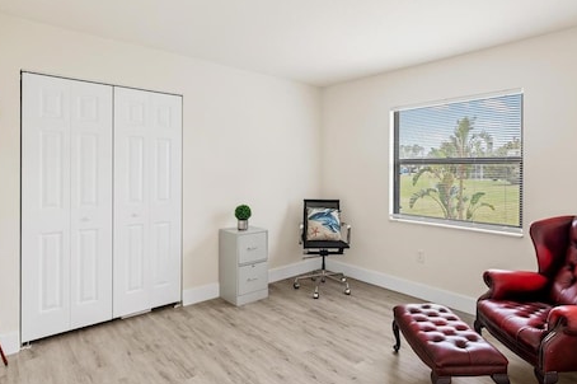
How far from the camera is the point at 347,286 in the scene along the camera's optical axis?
166 inches

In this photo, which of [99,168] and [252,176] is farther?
[252,176]

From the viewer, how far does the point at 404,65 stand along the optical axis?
12.9 ft

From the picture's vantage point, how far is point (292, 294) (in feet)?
13.8

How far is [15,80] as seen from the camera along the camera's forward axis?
2.90 meters

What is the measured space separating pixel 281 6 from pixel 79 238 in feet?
8.36

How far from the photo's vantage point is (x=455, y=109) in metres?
3.72

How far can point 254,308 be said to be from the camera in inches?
149

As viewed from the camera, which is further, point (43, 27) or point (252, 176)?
point (252, 176)

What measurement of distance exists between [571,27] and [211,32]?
2960 millimetres

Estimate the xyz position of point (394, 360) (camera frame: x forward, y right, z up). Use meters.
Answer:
(2.71, 0.78, -1.23)

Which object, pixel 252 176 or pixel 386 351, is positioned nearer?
pixel 386 351

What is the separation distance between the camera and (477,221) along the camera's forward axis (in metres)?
3.62

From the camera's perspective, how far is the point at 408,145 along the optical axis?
4.20m

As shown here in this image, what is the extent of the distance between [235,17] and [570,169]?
2.95 m

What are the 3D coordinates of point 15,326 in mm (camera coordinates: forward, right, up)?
(2970, -2086, -1022)

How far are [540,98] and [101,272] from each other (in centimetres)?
414

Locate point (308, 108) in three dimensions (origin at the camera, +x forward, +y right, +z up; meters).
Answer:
(4.95, 0.28, 1.15)

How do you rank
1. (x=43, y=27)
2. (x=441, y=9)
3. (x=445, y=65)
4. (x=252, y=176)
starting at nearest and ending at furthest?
(x=441, y=9) < (x=43, y=27) < (x=445, y=65) < (x=252, y=176)

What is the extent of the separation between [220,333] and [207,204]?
4.57ft

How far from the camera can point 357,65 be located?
13.0ft

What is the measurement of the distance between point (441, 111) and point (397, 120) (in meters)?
0.57

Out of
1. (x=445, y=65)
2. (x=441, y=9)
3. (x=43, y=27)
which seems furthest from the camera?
(x=445, y=65)
